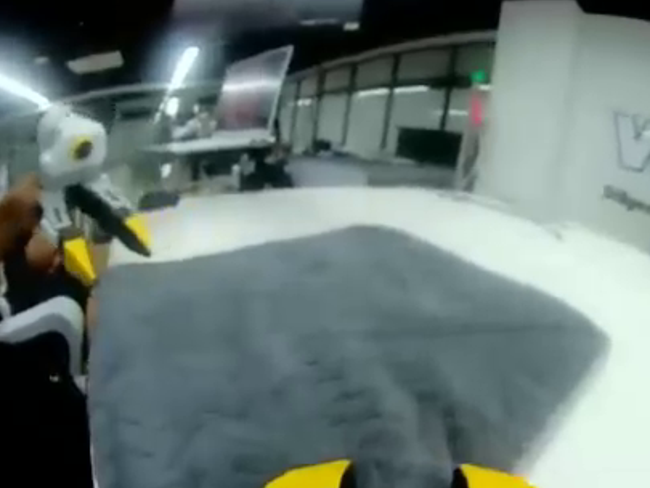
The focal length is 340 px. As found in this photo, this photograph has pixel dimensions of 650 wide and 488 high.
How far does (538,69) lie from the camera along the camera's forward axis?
2.16 metres

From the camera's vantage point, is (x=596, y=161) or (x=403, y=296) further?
(x=596, y=161)

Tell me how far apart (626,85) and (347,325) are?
9.745 ft

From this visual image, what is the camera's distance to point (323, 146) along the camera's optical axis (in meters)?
3.16

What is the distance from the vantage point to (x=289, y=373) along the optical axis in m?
0.17

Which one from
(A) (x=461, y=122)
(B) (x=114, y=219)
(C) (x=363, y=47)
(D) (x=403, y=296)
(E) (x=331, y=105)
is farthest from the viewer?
(E) (x=331, y=105)

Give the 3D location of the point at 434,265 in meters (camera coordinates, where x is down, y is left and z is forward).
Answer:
(0.020, -0.109, 0.330)

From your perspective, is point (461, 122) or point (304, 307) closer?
point (304, 307)

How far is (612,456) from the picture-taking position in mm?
103

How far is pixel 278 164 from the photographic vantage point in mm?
3272

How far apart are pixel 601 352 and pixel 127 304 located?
37.2cm

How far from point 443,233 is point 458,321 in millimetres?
331

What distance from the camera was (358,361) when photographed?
174 mm

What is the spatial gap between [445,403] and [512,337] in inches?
3.65

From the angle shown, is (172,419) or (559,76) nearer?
(172,419)

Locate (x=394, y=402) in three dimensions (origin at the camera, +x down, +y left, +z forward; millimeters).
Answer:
(74, -31, 145)

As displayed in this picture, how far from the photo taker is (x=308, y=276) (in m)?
0.29

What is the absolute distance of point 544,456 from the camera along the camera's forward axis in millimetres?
114

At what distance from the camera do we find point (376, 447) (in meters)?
0.12

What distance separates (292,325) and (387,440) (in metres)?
0.10

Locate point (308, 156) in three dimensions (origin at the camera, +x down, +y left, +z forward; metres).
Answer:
(-0.777, 0.160, 2.962)

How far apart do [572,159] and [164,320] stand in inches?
112.02

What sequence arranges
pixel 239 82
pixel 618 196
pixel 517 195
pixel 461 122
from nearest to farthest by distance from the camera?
pixel 239 82 < pixel 618 196 < pixel 517 195 < pixel 461 122
